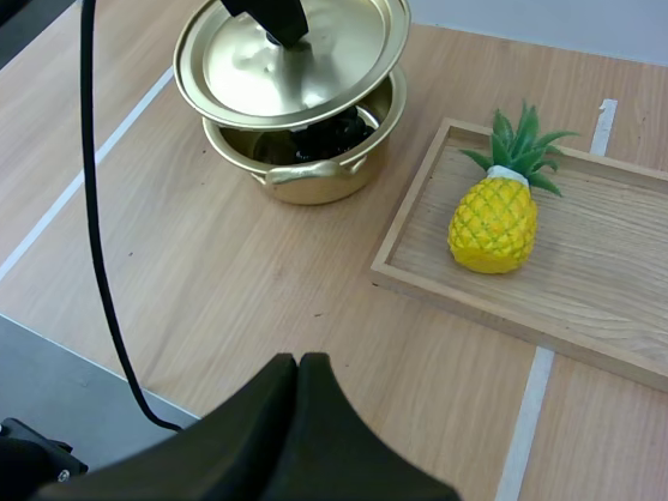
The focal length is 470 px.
(1) What depth does the camera see the spot at pixel (516, 486) at?
Solution: 28.1 centimetres.
(2) Measure how far the spot at pixel (78, 113) and the spot at pixel (474, 349) are from each other.
Solution: 48.2 centimetres.
(3) Looking at this photo, what's the depth of the spot at pixel (465, 113)?
Solution: 43.5 centimetres.
(4) How far away does the spot at pixel (288, 86) sit from the point where this was shot?
Solution: 31.8 centimetres.
